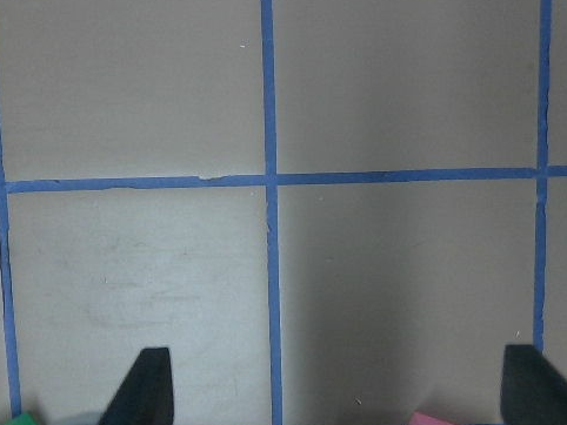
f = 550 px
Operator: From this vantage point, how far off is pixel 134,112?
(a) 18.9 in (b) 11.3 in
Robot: a
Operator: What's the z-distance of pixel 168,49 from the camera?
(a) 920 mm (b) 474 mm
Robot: b
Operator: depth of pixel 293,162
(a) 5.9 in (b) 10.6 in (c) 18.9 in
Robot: c
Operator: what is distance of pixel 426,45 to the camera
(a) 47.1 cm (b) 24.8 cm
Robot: a
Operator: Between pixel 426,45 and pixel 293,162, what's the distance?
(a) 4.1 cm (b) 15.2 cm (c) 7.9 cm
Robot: b
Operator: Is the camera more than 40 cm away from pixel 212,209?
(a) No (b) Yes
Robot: b
